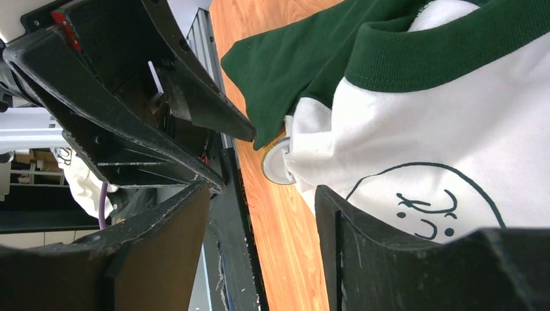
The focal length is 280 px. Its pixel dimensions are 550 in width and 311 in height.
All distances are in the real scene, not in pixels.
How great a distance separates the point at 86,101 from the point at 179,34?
7.9cm

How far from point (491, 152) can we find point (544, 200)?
0.095ft

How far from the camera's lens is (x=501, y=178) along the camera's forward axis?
13.6 centimetres

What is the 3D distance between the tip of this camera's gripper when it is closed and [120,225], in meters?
0.075

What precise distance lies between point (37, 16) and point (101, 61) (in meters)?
0.033

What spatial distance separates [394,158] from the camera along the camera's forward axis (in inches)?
6.94

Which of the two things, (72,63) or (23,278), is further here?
(72,63)

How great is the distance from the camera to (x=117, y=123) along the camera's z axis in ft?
0.483

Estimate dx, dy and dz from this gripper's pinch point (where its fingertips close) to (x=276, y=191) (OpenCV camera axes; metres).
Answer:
(0.011, 0.023, 0.153)

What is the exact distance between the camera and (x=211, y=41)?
0.517 m

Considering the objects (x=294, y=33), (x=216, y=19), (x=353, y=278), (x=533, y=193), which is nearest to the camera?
(x=353, y=278)

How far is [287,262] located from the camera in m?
0.275

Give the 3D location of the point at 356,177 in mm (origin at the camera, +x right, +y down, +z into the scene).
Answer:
(60, 17, 200)

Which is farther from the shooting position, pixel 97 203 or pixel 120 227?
pixel 97 203

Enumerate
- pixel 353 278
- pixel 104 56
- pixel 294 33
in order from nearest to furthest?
pixel 353 278 → pixel 104 56 → pixel 294 33

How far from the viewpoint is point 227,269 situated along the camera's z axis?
1.201ft

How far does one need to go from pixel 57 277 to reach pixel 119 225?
4.0cm

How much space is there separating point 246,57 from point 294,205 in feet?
0.627

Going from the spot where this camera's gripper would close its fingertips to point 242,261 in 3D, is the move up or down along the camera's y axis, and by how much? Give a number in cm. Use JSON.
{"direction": "down", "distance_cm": 11.4}

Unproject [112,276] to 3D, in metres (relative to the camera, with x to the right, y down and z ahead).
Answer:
(-0.035, 0.027, 0.060)

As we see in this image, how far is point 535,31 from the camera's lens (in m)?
0.125

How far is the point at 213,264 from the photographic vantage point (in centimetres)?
39.9

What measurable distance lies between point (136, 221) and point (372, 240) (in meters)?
0.073

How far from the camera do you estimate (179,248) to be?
102 millimetres

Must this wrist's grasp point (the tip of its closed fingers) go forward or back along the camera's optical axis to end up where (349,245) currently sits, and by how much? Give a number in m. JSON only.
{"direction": "back", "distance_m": 0.070}

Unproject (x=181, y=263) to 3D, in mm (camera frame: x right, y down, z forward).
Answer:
(-34, 42, 105)

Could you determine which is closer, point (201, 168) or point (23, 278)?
point (23, 278)
